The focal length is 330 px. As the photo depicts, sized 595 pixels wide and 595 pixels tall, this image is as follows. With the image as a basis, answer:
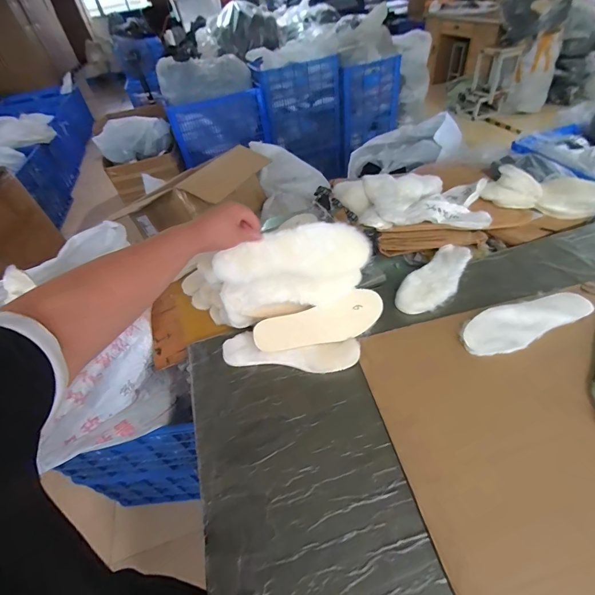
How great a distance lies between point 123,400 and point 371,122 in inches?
102.95

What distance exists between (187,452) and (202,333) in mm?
397

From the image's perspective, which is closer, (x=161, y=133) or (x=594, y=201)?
(x=594, y=201)

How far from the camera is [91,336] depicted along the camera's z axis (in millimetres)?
359

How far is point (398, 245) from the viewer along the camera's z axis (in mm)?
814

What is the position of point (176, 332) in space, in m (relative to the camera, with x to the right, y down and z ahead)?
(-0.289, 0.083, 0.779)

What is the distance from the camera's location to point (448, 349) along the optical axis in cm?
62.2

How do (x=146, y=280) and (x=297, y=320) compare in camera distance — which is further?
(x=297, y=320)

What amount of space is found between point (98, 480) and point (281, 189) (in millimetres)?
1278

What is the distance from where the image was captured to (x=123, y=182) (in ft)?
7.148

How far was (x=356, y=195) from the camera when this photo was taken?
0.927m

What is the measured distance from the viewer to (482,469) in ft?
1.598

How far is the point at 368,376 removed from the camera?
2.022 feet

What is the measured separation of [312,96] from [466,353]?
2263mm

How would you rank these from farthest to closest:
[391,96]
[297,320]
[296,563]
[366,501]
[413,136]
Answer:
[391,96] → [413,136] → [297,320] → [366,501] → [296,563]

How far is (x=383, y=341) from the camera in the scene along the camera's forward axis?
0.661m

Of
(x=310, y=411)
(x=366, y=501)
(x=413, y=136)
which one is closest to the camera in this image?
(x=366, y=501)

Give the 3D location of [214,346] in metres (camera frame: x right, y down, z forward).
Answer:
(-0.177, 0.105, 0.698)

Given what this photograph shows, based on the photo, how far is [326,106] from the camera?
7.806 ft

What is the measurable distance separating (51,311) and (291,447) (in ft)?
1.309

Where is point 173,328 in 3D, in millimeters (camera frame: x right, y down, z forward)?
(-300, 75, 788)

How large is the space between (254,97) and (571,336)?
7.300ft

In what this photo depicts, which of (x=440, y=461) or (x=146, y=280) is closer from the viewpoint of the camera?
(x=146, y=280)
